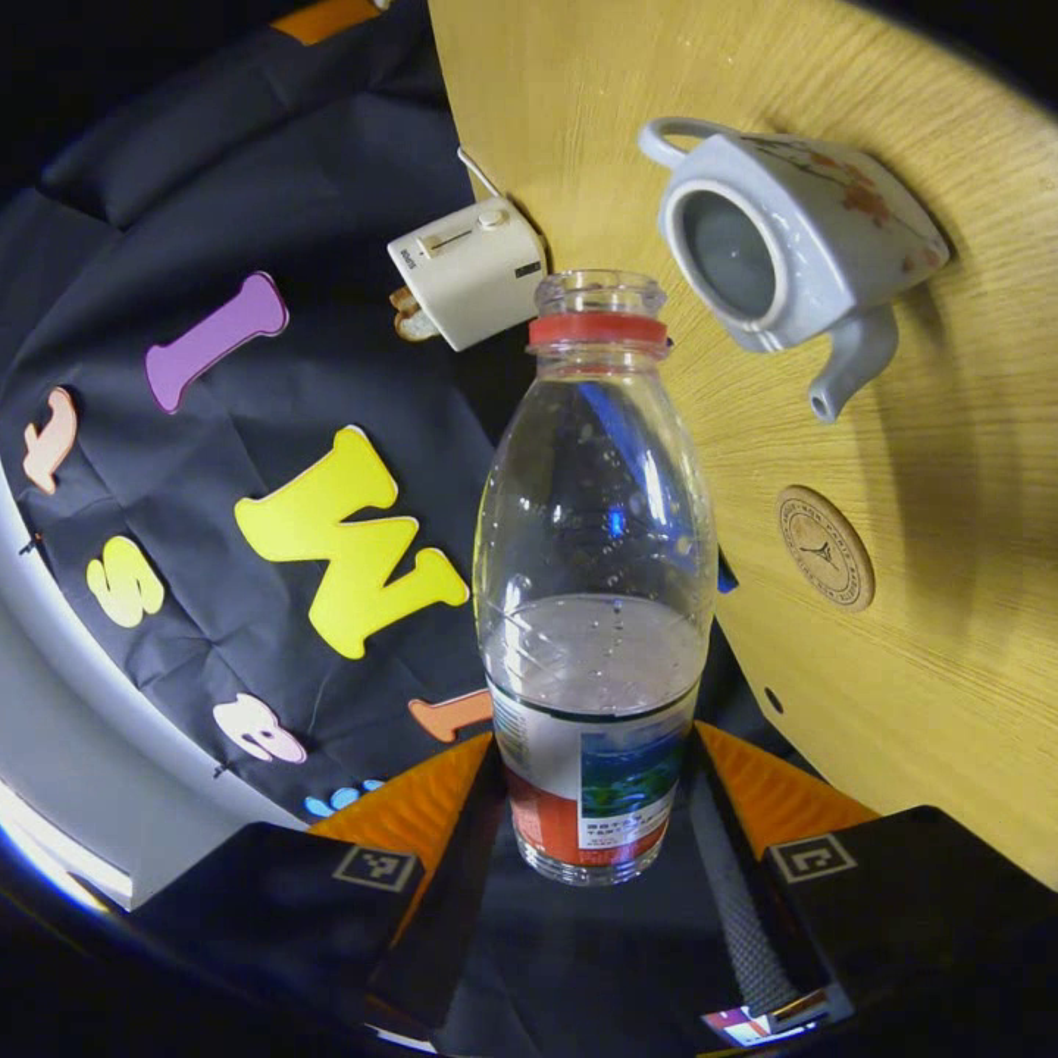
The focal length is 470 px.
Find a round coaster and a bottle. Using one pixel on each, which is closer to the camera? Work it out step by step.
Round coaster: at (817, 534), depth ≈ 27.3 cm
Bottle: at (595, 534), depth ≈ 9.5 cm
Depths: 9.5 < 27.3
Closer to the camera: bottle
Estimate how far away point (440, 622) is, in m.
0.723
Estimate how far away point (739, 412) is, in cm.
28.5
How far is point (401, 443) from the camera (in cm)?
64.0
